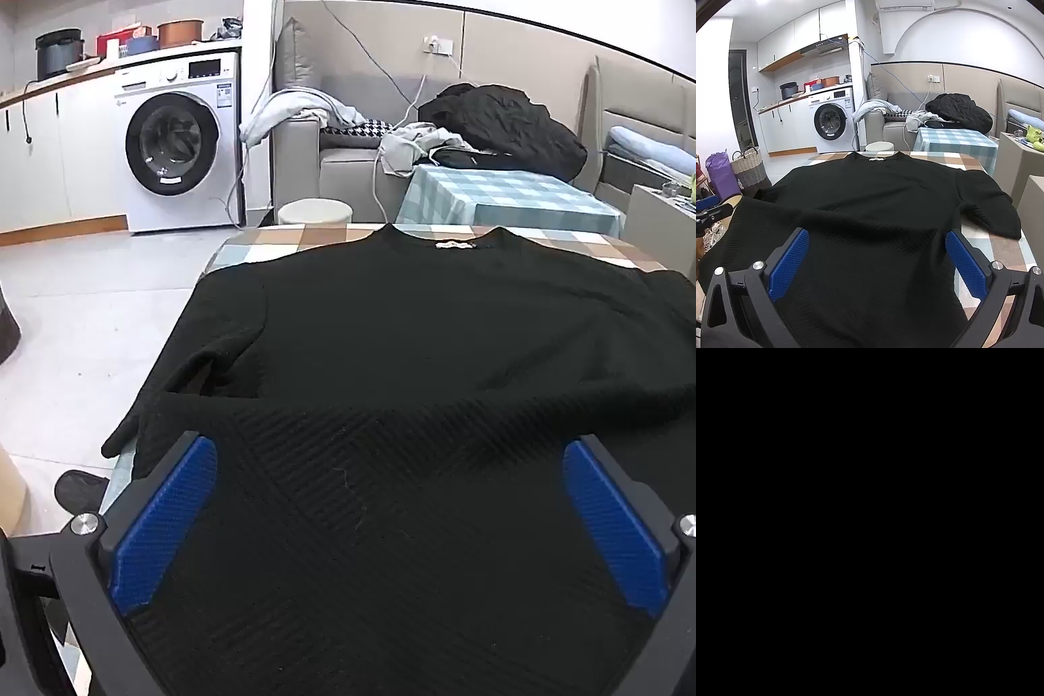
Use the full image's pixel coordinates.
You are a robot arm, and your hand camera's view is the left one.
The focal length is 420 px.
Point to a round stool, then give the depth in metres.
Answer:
(316, 210), 1.782 metres

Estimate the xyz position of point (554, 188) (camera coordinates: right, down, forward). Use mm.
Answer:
(900, -700, 1574)

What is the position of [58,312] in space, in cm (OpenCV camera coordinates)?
(-132.5, -12.8, 155.5)

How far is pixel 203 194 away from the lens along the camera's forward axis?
210.3cm

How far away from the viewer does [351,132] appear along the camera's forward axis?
1.93 metres

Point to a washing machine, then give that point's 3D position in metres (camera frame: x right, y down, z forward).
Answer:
(177, 144), at (-0.963, -1.083, 1.957)

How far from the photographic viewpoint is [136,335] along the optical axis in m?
1.43

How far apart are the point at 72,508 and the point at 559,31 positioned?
151.17 inches

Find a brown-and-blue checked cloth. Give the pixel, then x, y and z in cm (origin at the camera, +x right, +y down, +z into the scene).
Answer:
[622, 249], at (64.2, -22.3, 80.3)

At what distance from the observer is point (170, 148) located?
6.475 feet

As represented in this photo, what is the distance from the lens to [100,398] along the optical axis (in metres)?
1.15

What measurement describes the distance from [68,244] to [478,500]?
277.3 centimetres

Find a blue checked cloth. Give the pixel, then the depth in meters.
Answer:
(507,195), 1.368 meters

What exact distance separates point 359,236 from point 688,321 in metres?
0.62

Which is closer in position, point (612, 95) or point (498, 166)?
point (498, 166)

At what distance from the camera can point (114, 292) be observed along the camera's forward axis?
168.8 centimetres

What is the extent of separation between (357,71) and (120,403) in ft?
8.10

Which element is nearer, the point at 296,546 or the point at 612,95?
the point at 296,546

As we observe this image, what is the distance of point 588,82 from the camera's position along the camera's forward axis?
7.966 ft

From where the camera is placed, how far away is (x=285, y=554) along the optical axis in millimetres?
260

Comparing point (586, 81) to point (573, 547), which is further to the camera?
point (586, 81)
